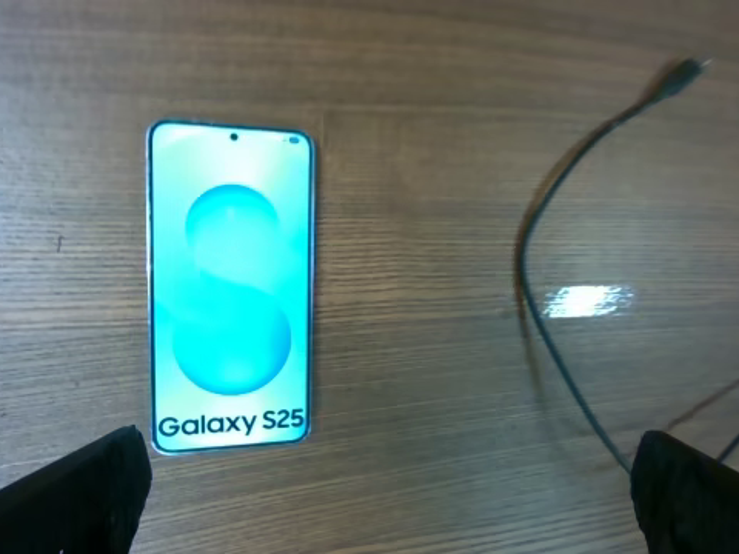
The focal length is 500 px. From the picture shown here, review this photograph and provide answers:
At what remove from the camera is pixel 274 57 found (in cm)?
22.9

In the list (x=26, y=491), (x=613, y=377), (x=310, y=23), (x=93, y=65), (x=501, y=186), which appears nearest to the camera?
(x=26, y=491)

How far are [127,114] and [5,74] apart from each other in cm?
4.4

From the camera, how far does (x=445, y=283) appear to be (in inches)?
10.22

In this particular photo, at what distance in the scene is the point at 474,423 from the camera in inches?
10.69

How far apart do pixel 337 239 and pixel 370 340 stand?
53mm

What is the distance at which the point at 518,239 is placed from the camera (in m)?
0.269

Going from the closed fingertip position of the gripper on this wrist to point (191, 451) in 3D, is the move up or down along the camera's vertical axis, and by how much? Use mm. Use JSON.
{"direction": "down", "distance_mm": 44}

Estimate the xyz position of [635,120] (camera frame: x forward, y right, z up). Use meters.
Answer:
(0.282, 0.156, 0.092)

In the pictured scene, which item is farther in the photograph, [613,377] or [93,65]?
[613,377]

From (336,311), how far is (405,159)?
8.3 centimetres

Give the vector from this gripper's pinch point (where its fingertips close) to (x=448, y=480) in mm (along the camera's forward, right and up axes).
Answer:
(175, 39, -78)

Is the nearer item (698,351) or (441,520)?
(441,520)

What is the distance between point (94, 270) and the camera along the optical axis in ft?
0.713

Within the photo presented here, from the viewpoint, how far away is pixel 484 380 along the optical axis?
27.1 cm

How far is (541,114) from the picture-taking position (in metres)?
0.266

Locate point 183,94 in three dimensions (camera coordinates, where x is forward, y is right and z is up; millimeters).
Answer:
(220, -80, 79)

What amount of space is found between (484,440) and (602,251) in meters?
0.129

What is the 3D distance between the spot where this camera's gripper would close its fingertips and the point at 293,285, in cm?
14.5

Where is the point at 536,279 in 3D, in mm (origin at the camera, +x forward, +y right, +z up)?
(274, 93, -1)

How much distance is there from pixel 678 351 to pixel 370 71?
254 millimetres

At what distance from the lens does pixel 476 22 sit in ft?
0.826

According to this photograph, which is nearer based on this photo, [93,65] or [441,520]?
[93,65]

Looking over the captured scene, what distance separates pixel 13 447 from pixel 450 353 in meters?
0.200

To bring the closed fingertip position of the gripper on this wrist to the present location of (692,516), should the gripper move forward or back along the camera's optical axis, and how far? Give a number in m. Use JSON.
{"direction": "back", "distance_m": 0.018}

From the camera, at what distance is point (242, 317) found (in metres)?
0.226

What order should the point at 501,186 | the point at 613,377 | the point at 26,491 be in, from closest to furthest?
the point at 26,491 < the point at 501,186 < the point at 613,377
